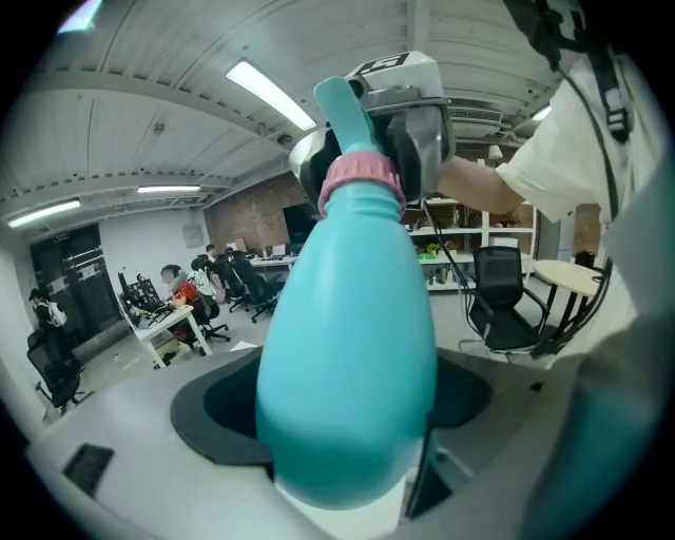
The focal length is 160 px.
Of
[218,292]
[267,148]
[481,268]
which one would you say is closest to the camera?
[481,268]

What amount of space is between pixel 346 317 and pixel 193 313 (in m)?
2.325

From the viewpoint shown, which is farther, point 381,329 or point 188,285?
point 188,285

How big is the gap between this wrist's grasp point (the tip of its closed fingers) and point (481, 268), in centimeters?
159.8

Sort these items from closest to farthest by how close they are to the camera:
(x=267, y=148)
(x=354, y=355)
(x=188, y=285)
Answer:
(x=354, y=355)
(x=188, y=285)
(x=267, y=148)

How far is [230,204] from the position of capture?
11.967ft

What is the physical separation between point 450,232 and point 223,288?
11.415ft

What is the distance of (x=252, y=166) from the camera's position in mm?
2953

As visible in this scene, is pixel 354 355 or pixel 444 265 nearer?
pixel 354 355

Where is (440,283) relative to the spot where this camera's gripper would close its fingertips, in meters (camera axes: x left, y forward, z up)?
(-1.753, 2.290, -0.158)

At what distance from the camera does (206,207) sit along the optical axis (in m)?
3.738

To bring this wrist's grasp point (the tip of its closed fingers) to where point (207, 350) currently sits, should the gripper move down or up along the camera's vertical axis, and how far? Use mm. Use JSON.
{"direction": "down", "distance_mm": 853}

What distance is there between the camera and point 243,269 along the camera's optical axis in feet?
6.771

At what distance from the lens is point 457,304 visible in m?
2.039

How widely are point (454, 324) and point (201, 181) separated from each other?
17.121 feet

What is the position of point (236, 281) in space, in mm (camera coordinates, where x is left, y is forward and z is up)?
(1772, 2602, -188)

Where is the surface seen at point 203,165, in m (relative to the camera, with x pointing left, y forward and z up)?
(2.560, 2.212, 2.047)

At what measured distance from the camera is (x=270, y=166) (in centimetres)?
302.7

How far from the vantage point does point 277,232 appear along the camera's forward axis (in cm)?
348.3

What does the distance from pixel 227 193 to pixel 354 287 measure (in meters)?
4.875

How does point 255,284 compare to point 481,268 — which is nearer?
point 481,268

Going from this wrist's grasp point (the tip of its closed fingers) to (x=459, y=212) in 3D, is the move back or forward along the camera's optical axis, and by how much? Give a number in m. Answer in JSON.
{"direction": "forward", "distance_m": 2.026}

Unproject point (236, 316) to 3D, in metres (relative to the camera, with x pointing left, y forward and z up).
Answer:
(1.777, 2.554, -0.836)

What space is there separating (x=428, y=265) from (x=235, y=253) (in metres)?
3.109

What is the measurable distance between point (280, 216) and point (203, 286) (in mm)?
2243

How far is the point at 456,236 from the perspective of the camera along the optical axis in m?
2.351

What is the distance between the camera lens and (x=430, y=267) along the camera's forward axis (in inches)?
102.82
